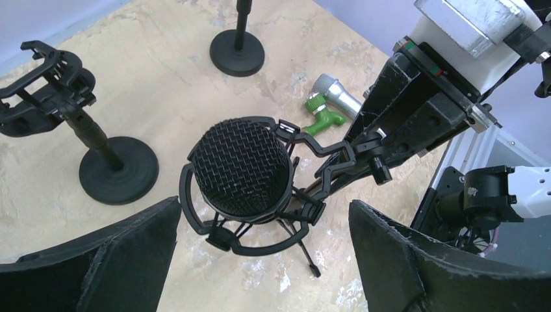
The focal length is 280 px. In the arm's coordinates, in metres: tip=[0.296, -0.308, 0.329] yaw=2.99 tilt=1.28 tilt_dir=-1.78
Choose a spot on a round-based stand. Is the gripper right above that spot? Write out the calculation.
Round-based stand: at (115, 188)
Going straight down, the gripper lands at: (264, 204)
Error right in the picture ≈ -0.178 m
Error up in the picture ≈ 0.091 m
Picture right, in the arm's axes = (cos(yaw), sin(yaw)) = (cos(2.99), sin(2.99)) = (-0.989, 0.151)
Picture up, in the arm's axes = (-sin(yaw), cos(yaw)) = (-0.151, -0.989)
Move = error right · picture right + error up · picture up = -0.178 · (-0.989, 0.151) + 0.091 · (-0.151, -0.989) = (0.162, -0.117) m
New position = tip + move = (0.296, -0.308) + (0.162, -0.117) = (0.458, -0.425) m
Length of the move = √(0.162² + (-0.117)²) = 0.200 m
Lined up (within 0.02 m)? 0.200 ≥ 0.02, so no
